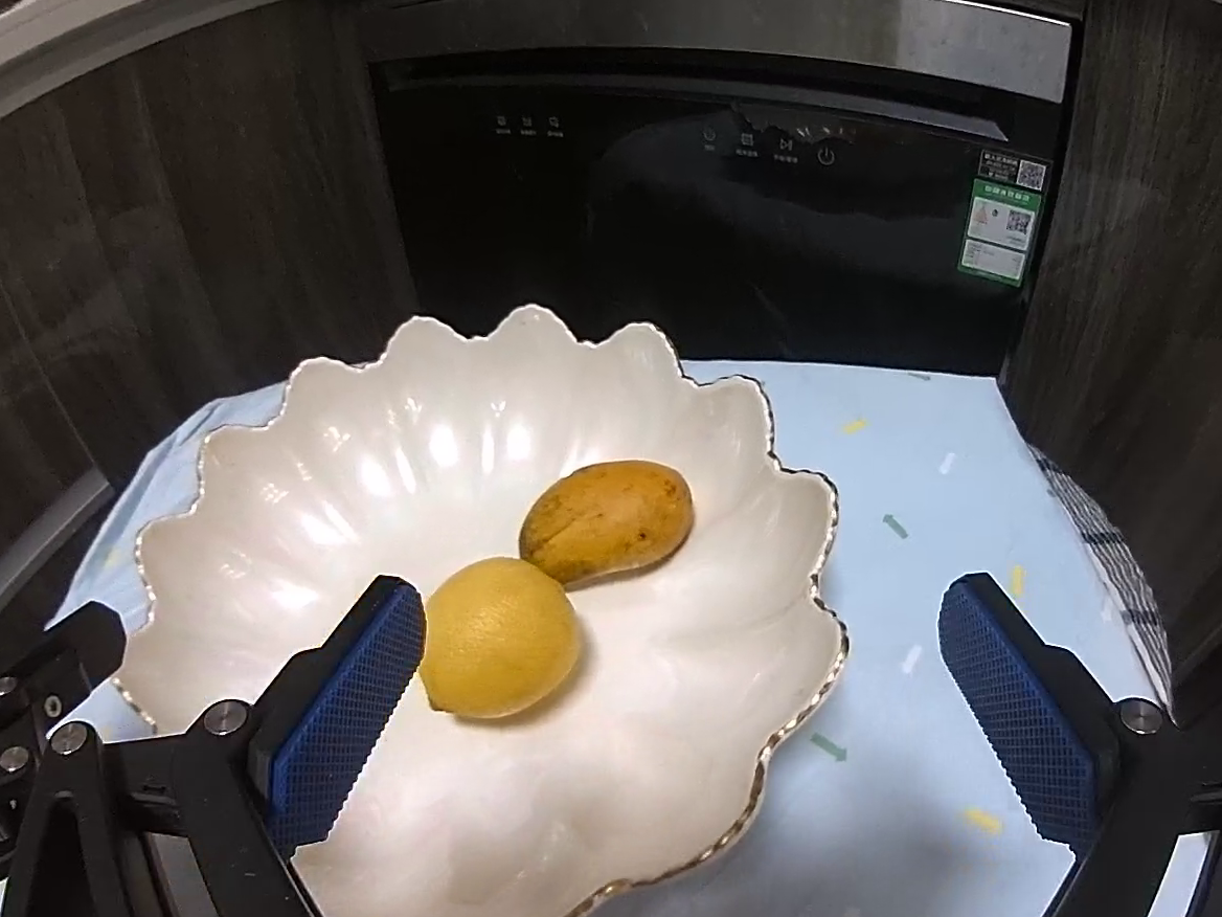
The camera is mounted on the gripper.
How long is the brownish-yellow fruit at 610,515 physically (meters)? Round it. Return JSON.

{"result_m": 0.07}

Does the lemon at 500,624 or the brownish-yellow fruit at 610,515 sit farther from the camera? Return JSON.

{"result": "brownish-yellow fruit"}

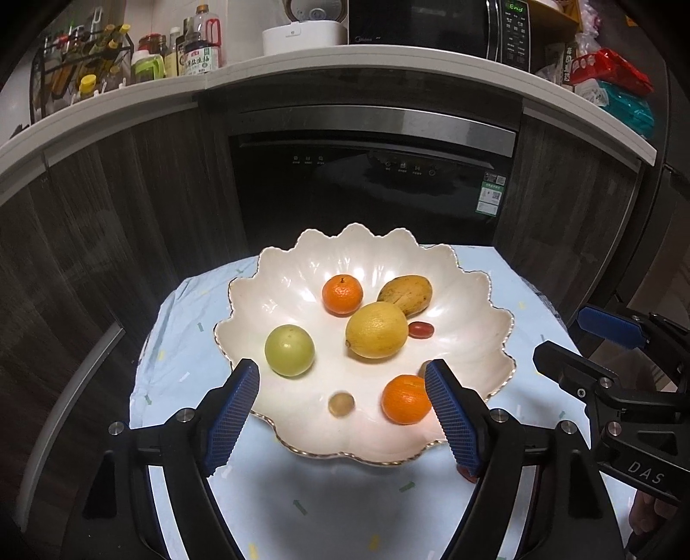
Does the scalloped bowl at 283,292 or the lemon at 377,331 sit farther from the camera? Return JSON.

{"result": "scalloped bowl"}

